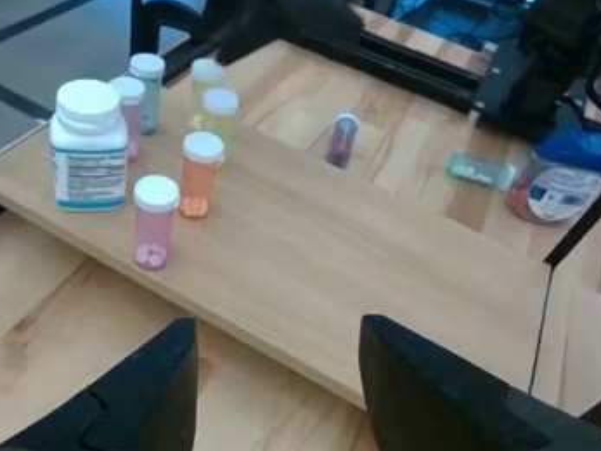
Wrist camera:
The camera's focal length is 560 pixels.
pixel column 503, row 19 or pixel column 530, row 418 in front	Pixel column 530, row 418.
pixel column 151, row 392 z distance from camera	7.0 cm.
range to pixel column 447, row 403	7.3 cm.
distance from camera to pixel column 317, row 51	73.9 cm.
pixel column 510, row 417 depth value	6.8 cm.
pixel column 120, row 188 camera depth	37.9 cm.
